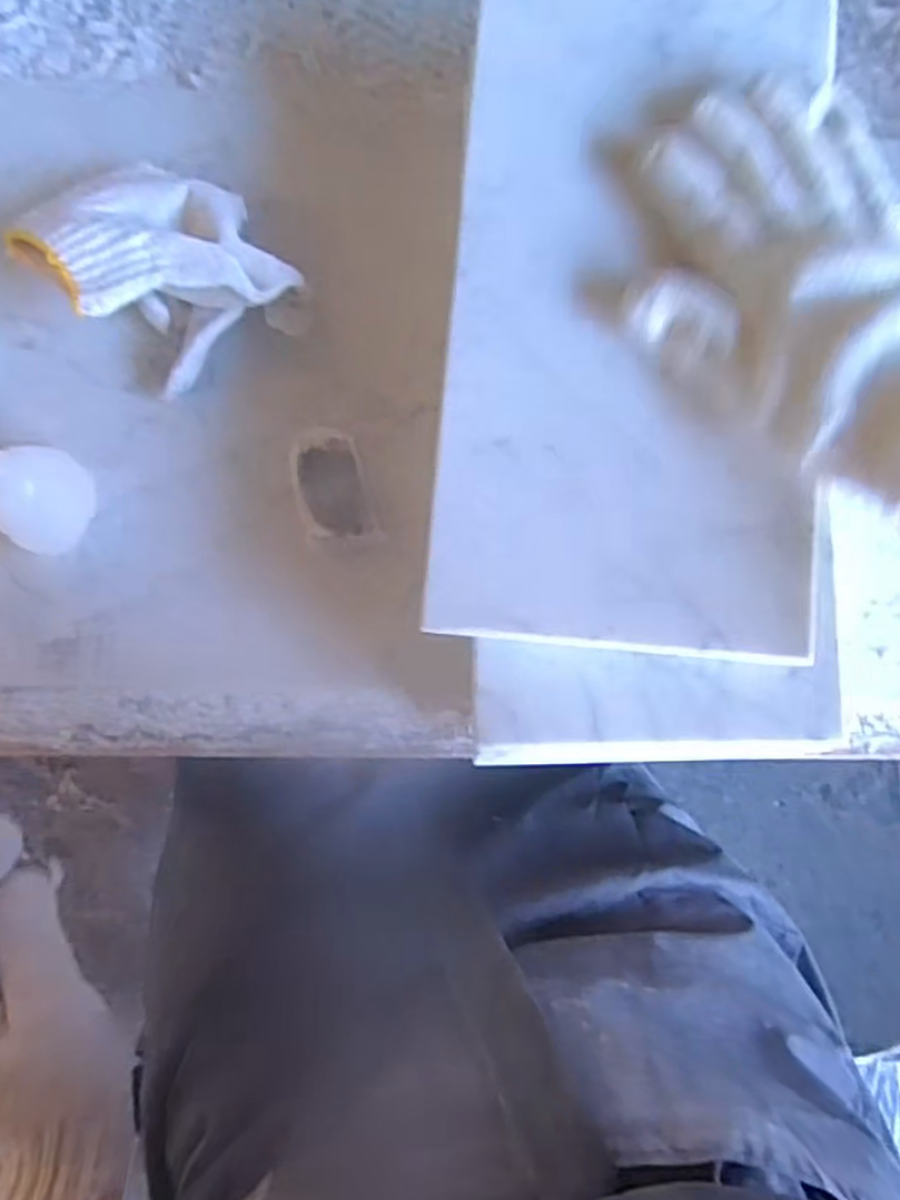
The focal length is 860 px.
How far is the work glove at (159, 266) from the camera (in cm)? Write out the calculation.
Opposite edges: (7, 232), (297, 321)
Real size: about 14.3 cm
Size in pixels = sqrt((297 - 7)^2 + (321 - 232)^2) = 303 px
Distance = focal length * real size / size in pixels = 860 * 14.3 / 303 = 40.6 cm
